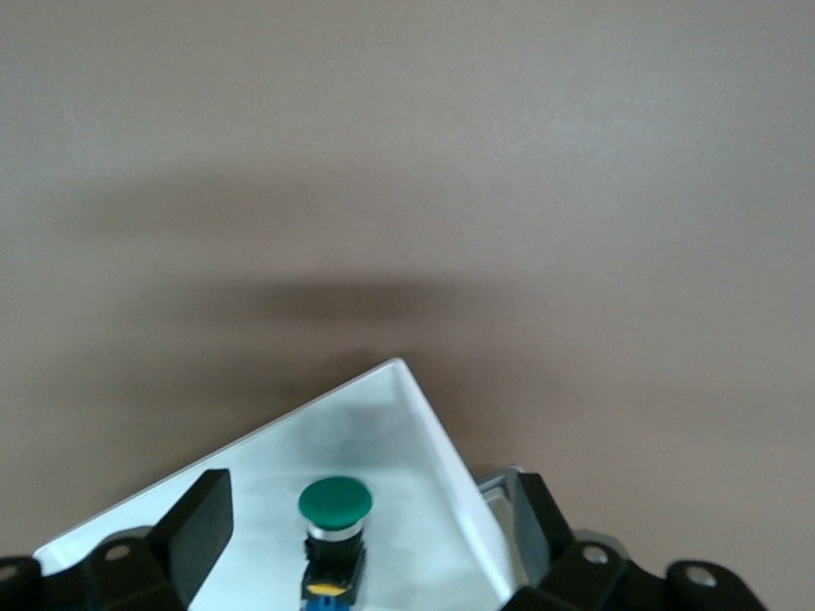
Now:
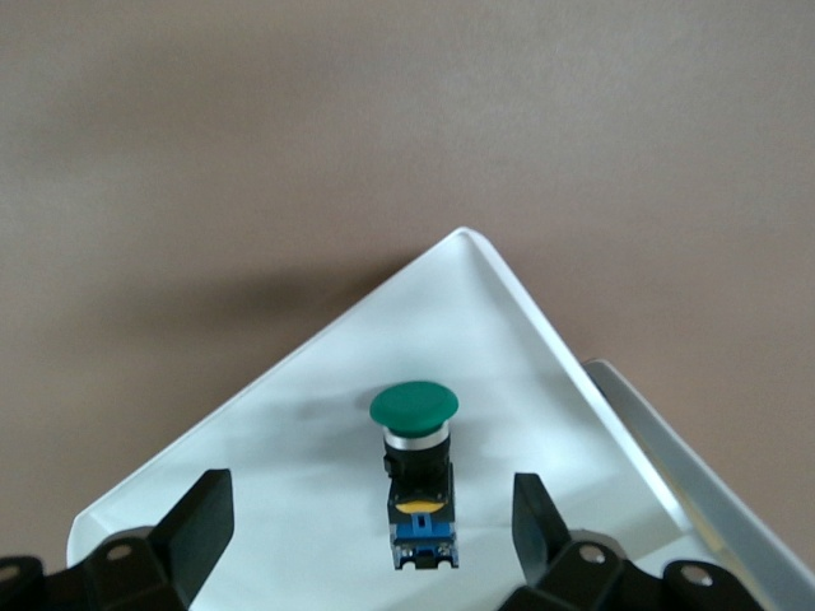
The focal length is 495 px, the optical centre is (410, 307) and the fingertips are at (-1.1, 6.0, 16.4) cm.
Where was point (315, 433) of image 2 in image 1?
[254, 507]
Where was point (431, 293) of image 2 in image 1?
[362, 406]
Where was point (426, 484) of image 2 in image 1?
[336, 569]
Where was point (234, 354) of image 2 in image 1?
[199, 421]
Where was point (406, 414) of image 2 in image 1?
[327, 510]
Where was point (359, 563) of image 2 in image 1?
out of view
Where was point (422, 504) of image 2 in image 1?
[328, 588]
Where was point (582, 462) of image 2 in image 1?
[463, 562]
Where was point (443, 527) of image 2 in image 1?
[344, 608]
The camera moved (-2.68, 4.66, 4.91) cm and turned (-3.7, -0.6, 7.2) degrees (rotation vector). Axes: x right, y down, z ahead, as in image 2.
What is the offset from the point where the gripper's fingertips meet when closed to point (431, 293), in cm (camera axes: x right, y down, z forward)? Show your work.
Match in image 1: (362, 406)
Lens distortion: small
Corrected for the turn = (362, 406) rotated by (3.7, 0.6, -7.2) degrees = (378, 378)
Shift in y = 378 − 293 = 85 px
Pixels from centre = 378 − 307 = 71 px
Depth = (focal length × move down − pixels from centre × move ahead) ÷ shift = (495 × 4.66 − 71 × 4.91) ÷ 85 = (2306.7 − 348.61) ÷ 85 = 1958.09 ÷ 85 = 23.0 cm
Right of the camera = (x − centre x) × depth ÷ focal length = (431 − 410) × 23.0 ÷ 495 = 1.0 cm
Down from the camera = (y − centre y) × depth ÷ focal length = (293 − 307) × 23.0 ÷ 495 = -0.7 cm
Offset = (right, down, depth) − fingertips = (1.0, -0.7, 23.0) − (-1.1, 6.0, 16.4) = (2.1, -6.7, 6.6) cm
If I closed now, would that point be between the fingertips? no
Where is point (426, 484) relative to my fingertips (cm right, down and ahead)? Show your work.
Match in image 1: (336, 569)
Lens distortion: small
Corrected for the turn = (336, 569) rotated by (3.7, 0.6, -7.2) degrees = (374, 536)
Shift in x = 374 − 426 = -52 px
Pixels from centre = 374 − 410 = -36 px
Depth = (focal length × move right − pixels from centre × move ahead) ÷ shift = (495 × (-2.68) − (-36) × 4.91) ÷ (-52) = (-1326.6 − (-176.76)) ÷ (-52) = -1149.84 ÷ (-52) = 22.1 cm
Right of the camera = (x − centre x) × depth ÷ focal length = (426 − 410) × 22.1 ÷ 495 = 0.7 cm
Down from the camera = (y − centre y) × depth ÷ focal length = (484 − 307) × 22.1 ÷ 495 = 7.9 cm
Offset = (right, down, depth) − fingertips = (0.7, 7.9, 22.1) − (-1.1, 6.0, 16.4) = (1.8, 1.9, 5.7) cm
If I closed now, would that point be between the fingertips? no
